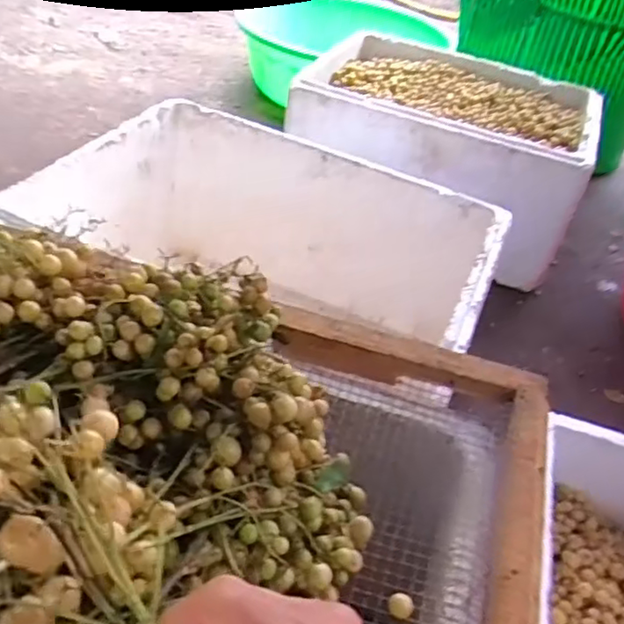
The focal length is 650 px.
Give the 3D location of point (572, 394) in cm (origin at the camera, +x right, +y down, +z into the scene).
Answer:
(50.2, 15.8, 124.6)

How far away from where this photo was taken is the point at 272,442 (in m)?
0.39

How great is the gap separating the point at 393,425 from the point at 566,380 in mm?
807

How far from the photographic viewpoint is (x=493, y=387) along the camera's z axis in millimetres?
581

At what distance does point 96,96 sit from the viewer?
1910mm

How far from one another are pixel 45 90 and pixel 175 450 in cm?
183.0

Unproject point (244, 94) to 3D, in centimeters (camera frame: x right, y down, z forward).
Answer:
(-22.1, -71.5, 212.6)

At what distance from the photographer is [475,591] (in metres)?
0.45

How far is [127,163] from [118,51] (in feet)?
4.87

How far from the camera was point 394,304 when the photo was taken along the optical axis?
1155mm

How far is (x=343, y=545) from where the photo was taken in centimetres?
40.7

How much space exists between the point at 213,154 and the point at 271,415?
0.86 m

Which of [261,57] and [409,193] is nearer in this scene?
[409,193]

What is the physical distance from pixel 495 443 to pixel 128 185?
28.59 inches

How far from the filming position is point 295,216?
1.16 meters

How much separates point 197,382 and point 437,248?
0.75 metres

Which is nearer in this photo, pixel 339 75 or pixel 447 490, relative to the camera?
pixel 447 490

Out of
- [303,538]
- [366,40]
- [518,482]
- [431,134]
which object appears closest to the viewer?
[303,538]

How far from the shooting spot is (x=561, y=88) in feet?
5.23

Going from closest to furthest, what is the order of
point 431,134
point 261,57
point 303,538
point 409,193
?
point 303,538
point 409,193
point 431,134
point 261,57

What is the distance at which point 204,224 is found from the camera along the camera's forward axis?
4.099 feet

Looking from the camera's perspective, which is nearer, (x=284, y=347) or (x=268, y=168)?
(x=284, y=347)

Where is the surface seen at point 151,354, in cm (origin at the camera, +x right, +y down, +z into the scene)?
(-9.8, 2.6, 39.4)
